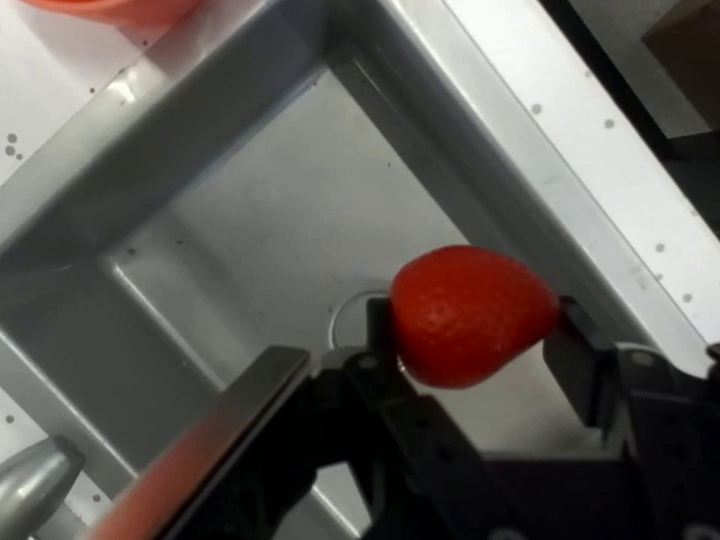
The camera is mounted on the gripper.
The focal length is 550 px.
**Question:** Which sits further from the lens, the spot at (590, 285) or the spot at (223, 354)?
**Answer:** The spot at (223, 354).

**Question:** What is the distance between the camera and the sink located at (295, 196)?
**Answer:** 235 mm.

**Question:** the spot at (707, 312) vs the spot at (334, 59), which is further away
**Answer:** The spot at (334, 59).

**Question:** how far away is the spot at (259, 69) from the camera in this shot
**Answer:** 198 mm.

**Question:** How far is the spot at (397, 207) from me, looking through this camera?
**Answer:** 234 mm.

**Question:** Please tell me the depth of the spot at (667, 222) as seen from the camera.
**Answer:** 175 mm.

